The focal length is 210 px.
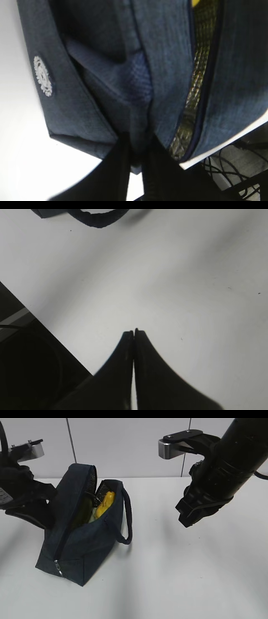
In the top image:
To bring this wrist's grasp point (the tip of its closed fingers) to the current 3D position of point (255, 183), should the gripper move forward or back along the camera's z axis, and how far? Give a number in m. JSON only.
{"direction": "forward", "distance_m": 0.386}

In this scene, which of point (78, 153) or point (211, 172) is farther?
point (211, 172)

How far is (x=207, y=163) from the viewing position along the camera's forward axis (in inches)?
24.31

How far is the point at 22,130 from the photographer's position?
0.211 m

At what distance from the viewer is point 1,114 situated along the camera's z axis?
20.4 cm

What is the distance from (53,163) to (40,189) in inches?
1.23

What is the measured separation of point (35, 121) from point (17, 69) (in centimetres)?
5.5

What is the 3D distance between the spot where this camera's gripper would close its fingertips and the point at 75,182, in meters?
0.150

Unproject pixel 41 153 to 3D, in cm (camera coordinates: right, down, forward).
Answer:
(-9.8, 6.3, 22.0)

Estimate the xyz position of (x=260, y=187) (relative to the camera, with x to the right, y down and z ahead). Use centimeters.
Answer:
(30.3, 22.4, 49.4)

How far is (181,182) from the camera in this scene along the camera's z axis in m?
0.069

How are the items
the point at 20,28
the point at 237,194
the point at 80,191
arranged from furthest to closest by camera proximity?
the point at 237,194 → the point at 20,28 → the point at 80,191

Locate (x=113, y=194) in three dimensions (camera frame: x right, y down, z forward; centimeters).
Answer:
(-0.6, 2.9, 6.0)

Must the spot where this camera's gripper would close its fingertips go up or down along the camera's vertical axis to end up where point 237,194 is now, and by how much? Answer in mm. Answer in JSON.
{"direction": "down", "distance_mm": 207}

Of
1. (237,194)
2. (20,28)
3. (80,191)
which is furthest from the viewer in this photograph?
(237,194)

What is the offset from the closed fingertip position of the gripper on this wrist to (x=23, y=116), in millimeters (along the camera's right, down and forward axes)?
(-114, -13, 90)

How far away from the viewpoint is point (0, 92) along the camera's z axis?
0.659ft

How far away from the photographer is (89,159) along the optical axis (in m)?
0.237

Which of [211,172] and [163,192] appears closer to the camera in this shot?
[163,192]

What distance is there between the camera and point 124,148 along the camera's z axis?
0.311 feet

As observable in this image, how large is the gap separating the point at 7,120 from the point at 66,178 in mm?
89

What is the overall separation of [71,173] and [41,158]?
36 millimetres

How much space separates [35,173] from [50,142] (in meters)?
0.036

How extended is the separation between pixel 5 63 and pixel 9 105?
41 millimetres

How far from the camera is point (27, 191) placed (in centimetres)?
22.1

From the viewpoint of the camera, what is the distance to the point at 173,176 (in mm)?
74

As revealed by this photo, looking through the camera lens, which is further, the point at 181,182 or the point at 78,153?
the point at 78,153
